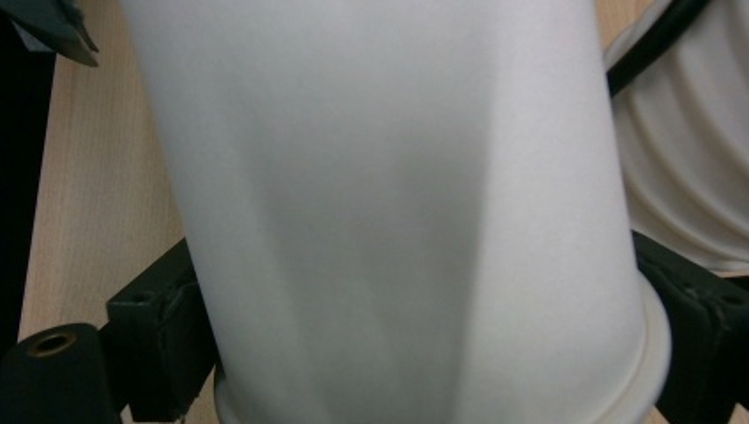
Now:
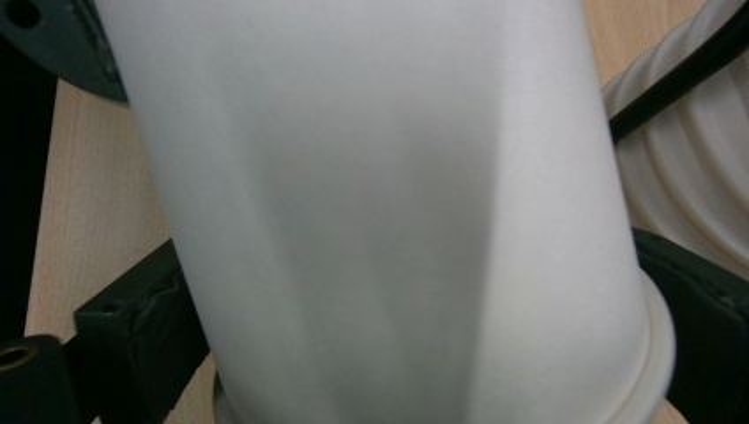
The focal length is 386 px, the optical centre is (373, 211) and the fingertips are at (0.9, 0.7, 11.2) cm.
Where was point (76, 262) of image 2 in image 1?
[72, 249]
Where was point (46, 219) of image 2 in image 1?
[42, 208]
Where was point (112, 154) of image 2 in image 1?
[106, 147]
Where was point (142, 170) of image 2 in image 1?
[135, 163]
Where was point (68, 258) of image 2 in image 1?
[63, 245]
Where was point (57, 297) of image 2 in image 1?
[53, 282]
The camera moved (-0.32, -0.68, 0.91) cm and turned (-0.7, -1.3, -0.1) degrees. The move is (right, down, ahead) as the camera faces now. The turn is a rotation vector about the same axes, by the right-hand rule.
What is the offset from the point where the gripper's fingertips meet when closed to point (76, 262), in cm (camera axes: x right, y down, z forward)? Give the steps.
Same point in image 1: (72, 249)
Lens distortion: small
Corrected for the turn = (72, 249) rotated by (0.7, 1.3, 0.1) degrees = (86, 243)
Parallax in y = 243 - 262 = -19 px
Pixels from centre = 243 - 211 = 32 px
Depth = (focal length * move down - pixels from centre * move ahead) / parallax = (386 * (-0.68) - 32 * 0.91) / (-19) = (-262.48 - 29.12) / (-19) = -291.6 / (-19) = 15.3 cm
Right of the camera = (x - centre x) * depth / focal length = (76 - 373) * 15.3 / 386 = -11.8 cm
Down from the camera = (y - centre y) * depth / focal length = (262 - 211) * 15.3 / 386 = 2.0 cm
Offset = (right, down, depth) - fingertips = (-11.8, 2.0, 15.3) - (0.9, 0.7, 11.2) = (-12.7, 1.3, 4.1) cm
Would closing now pinch that exact spot? no
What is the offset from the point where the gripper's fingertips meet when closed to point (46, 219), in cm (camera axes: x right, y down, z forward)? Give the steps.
Same point in image 1: (42, 208)
Lens distortion: small
Corrected for the turn = (42, 208) rotated by (0.7, 1.3, 0.1) degrees = (57, 203)
Parallax in y = 203 - 219 = -16 px
Pixels from centre = 203 - 211 = -8 px
Depth = (focal length * move down - pixels from centre * move ahead) / parallax = (386 * (-0.68) - (-8) * 0.91) / (-16) = (-262.48 - (-7.28)) / (-16) = -255.2 / (-16) = 15.9 cm
Right of the camera = (x - centre x) * depth / focal length = (46 - 373) * 15.9 / 386 = -13.5 cm
Down from the camera = (y - centre y) * depth / focal length = (219 - 211) * 15.9 / 386 = 0.3 cm
Offset = (right, down, depth) - fingertips = (-13.5, 0.3, 15.9) - (0.9, 0.7, 11.2) = (-14.4, -0.4, 4.7) cm
Would closing now pinch that exact spot? no
